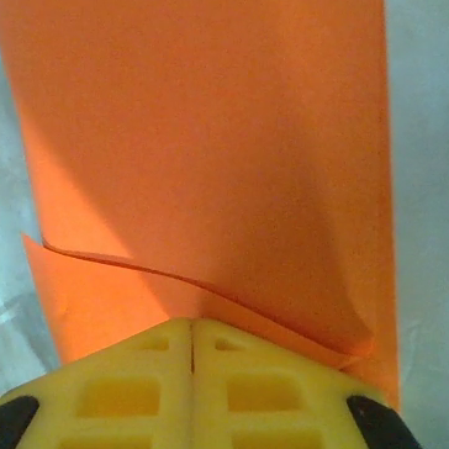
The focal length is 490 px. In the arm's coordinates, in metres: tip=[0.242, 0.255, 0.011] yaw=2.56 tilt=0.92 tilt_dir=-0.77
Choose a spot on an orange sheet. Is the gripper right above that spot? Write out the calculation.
Orange sheet: at (186, 8)
Spot straight below the gripper: (210, 335)
Offset right in the image ≈ -0.006 m
Offset up in the image ≈ 0.062 m
Image right, in the arm's axes = (cos(yaw), sin(yaw)) = (cos(2.56), sin(2.56)) = (-0.836, 0.549)
Image up, in the arm's axes = (-sin(yaw), cos(yaw)) = (-0.549, -0.836)
Move = offset right * image right + offset up * image up = -0.006 * (-0.836, 0.549) + 0.062 * (-0.549, -0.836) = (-0.029, -0.055) m
New position = tip + move = (0.242, 0.255) + (-0.029, -0.055) = (0.213, 0.200) m
Distance to move = sqrt((-0.029)^2 + (-0.055)^2) = 0.062 m
Lined up (within 0.02 m)? 0.062 >= 0.02, so no
